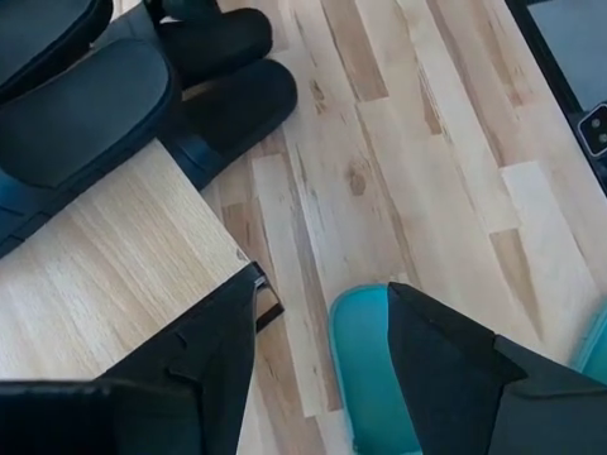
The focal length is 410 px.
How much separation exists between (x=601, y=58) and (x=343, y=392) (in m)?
1.659

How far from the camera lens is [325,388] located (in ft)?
1.277

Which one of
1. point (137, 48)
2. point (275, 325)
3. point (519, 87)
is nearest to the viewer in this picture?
point (137, 48)

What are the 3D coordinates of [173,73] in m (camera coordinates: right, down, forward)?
(-0.100, -0.118, 0.312)

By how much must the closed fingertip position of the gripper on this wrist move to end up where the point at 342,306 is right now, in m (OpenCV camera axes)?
(0.030, 0.056, 0.287)

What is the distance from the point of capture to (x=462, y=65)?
0.505 metres

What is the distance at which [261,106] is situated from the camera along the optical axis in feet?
1.529

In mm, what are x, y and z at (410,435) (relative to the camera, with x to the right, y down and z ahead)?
(94, 183, 359)

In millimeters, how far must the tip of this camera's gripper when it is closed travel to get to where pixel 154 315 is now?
199

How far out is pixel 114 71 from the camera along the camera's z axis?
1.018 feet

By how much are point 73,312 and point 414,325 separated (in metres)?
0.264

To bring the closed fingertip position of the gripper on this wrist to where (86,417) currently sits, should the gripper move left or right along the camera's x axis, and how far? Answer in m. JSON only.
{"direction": "left", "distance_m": 0.025}

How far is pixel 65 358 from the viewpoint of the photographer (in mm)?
266

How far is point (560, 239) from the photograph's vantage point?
0.427 meters

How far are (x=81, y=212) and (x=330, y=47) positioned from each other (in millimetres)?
371

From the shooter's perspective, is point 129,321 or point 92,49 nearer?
point 129,321

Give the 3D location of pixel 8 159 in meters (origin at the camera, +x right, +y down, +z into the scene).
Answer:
(-0.210, -0.048, 0.283)

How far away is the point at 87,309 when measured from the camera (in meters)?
0.277

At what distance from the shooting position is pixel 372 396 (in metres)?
0.371

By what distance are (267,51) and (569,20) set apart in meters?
1.553

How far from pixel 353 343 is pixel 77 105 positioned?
307mm

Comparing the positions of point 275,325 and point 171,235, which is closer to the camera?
point 171,235

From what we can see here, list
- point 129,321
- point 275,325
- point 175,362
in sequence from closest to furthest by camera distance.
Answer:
point 175,362 < point 129,321 < point 275,325

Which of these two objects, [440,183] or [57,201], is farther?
[440,183]

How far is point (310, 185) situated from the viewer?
1.513 feet

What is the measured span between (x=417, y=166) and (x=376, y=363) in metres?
0.220

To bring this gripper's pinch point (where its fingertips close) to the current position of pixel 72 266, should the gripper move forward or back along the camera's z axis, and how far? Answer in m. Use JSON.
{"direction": "forward", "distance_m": 0.178}
